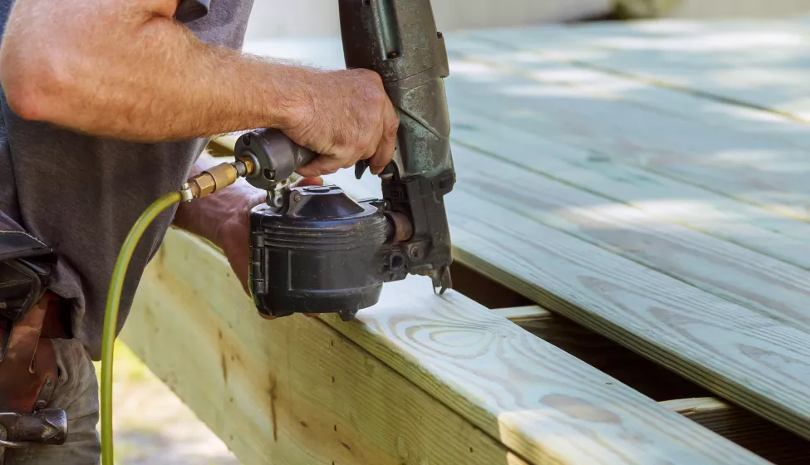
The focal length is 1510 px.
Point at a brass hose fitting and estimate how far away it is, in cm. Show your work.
Position in the image: (217, 178)
Edges: (183, 193), (253, 162)
Span in pixels = √((253 - 183)² + (193 - 162)²) = 77 px
True span ≈ 6.7 cm
Distance = focal length · true span / span in pixels = 1510 · 6.7 / 77 = 131.4 cm
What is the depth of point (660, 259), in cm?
161.4
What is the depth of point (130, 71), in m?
1.198
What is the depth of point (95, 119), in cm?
120.1
